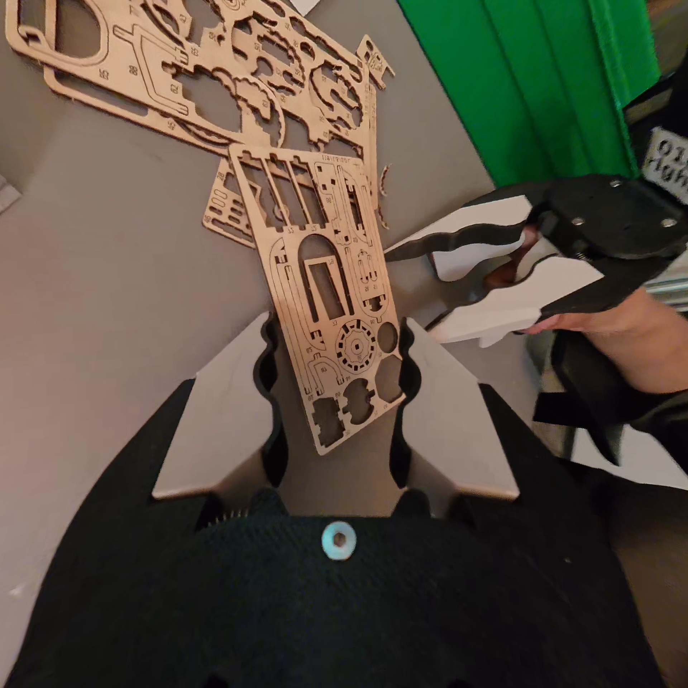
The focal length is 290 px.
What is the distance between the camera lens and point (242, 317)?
149mm

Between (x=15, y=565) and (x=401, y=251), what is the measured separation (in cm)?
22.9

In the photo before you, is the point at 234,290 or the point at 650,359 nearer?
the point at 234,290

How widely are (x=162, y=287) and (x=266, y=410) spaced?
8.8 cm

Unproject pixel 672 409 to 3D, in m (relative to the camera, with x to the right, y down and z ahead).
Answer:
(0.367, 0.073, 0.322)

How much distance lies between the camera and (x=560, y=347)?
29.8 cm

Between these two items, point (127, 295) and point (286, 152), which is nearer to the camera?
point (127, 295)

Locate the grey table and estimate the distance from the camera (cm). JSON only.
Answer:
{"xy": [111, 260], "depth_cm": 11.9}

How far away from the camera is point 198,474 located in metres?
0.064

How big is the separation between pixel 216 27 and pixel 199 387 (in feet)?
0.589

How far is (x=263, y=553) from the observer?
4.8 cm

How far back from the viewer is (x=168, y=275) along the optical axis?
0.130 m

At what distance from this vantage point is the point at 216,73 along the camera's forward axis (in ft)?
0.469

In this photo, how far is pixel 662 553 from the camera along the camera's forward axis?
0.256 m

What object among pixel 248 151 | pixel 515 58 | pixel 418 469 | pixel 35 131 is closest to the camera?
pixel 418 469

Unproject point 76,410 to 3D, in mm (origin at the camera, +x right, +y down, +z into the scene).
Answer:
(-103, 26, 111)

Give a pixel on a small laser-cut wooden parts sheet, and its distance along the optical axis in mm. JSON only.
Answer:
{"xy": [288, 294], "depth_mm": 156}

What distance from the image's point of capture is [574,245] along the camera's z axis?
0.553 feet

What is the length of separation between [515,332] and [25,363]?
33.3 centimetres
